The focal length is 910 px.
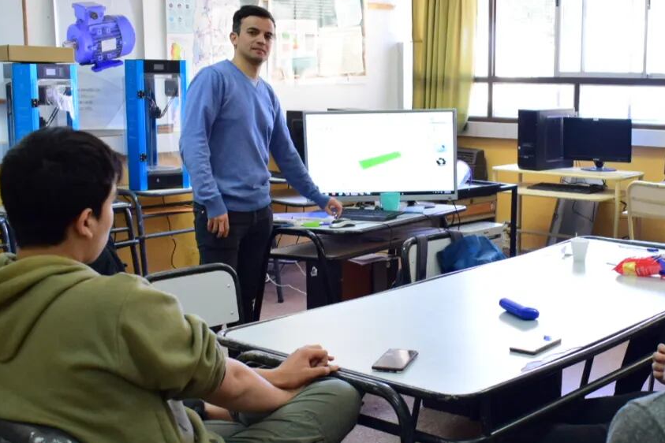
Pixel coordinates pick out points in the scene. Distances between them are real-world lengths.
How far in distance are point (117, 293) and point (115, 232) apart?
3.73 metres

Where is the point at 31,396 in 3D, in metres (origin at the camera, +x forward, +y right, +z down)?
(1.42, -0.44, 0.26)

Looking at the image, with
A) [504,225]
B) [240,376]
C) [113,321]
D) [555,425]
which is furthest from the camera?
[504,225]

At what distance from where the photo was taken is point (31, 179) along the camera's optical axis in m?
1.54

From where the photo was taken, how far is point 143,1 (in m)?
5.39

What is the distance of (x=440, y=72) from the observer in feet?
22.8

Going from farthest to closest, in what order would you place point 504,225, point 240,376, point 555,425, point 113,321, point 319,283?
point 504,225, point 319,283, point 555,425, point 240,376, point 113,321

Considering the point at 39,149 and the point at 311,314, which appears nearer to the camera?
the point at 39,149

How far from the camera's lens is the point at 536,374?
1.94m

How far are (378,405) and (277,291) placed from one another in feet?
6.73

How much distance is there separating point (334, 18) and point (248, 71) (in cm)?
293

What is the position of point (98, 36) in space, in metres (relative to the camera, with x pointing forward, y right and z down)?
(5.18, -1.27, -1.02)

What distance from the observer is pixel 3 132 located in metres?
4.85

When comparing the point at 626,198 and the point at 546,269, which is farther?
the point at 626,198

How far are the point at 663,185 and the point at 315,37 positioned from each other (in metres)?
2.68

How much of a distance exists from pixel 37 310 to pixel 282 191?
471 centimetres

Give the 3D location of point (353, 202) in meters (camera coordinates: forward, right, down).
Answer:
(4.44, 0.11, -0.09)

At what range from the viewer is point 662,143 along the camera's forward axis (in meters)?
5.93

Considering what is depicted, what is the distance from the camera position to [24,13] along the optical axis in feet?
16.0

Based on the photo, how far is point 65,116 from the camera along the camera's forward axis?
4717 millimetres

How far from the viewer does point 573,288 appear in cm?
273

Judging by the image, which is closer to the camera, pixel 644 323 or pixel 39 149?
pixel 39 149

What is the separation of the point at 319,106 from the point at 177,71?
151 centimetres
